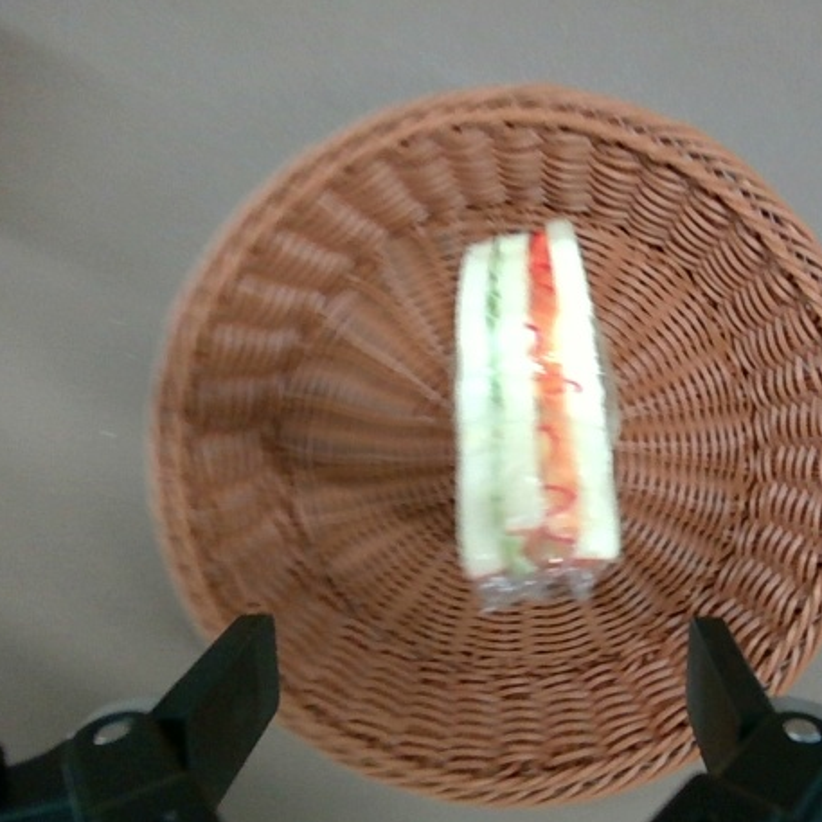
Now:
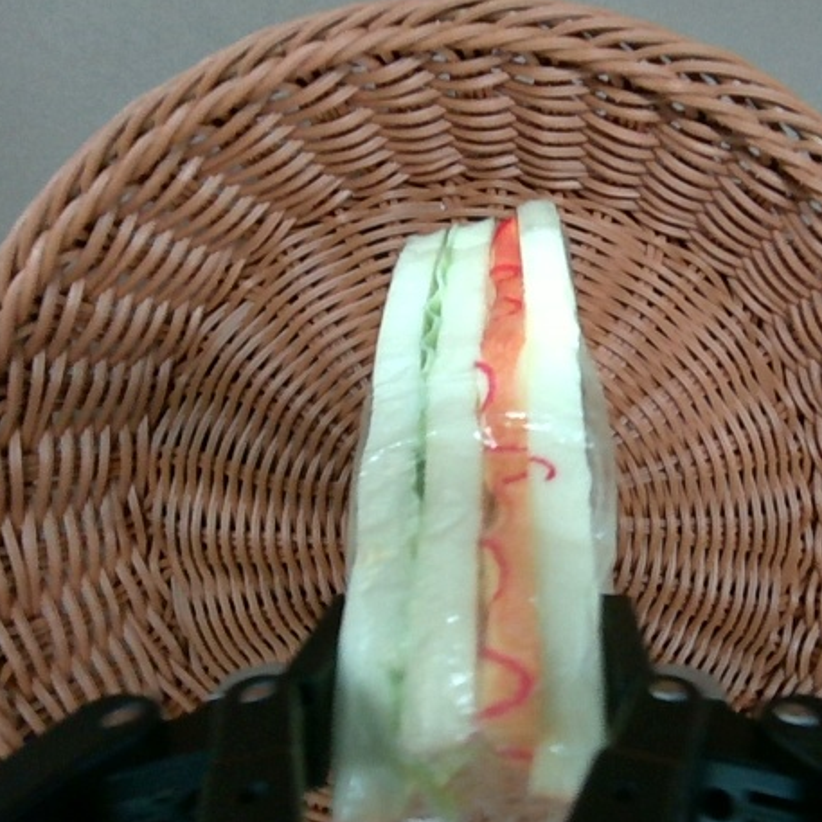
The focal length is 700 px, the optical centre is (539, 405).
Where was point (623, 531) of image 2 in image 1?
[619, 453]
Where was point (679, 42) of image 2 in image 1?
[655, 118]
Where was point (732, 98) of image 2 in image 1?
[690, 154]
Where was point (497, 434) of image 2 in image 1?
[543, 366]
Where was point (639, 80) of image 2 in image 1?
[628, 143]
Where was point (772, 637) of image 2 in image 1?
[725, 532]
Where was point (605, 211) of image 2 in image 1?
[605, 226]
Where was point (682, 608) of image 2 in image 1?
[660, 508]
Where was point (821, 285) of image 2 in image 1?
[753, 277]
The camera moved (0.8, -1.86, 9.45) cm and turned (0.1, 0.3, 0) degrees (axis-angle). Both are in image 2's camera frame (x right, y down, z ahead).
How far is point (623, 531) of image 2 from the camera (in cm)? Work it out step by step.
Same point in image 1: (619, 453)
Lens distortion: small
With the camera's turn undone = (619, 453) rotated by (-0.1, -0.3, 0) degrees = (615, 454)
Disparity in y = 454 − 531 = -77 px
Pixels from centre = 454 − 405 = 49 px
Depth = (focal length × move down − pixels from centre × move ahead) ÷ disparity = (700 × (-1.86) − 49 × 9.45) ÷ (-77) = (-1302 − 463.05) ÷ (-77) = -1765.05 ÷ (-77) = 22.9 cm
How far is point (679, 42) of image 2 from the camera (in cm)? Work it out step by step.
Same point in image 1: (655, 118)
Lens distortion: small
With the camera's turn undone = (655, 118) rotated by (-0.1, -0.3, 0) degrees = (651, 120)
Disparity in y = 120 − 42 = 78 px
Pixels from centre = 120 − 405 = -285 px
Depth = (focal length × move down − pixels from centre × move ahead) ÷ disparity = (700 × (-1.86) − (-285) × 9.45) ÷ 78 = (-1302 − (-2693.25)) ÷ 78 = 1391.25 ÷ 78 = 17.8 cm
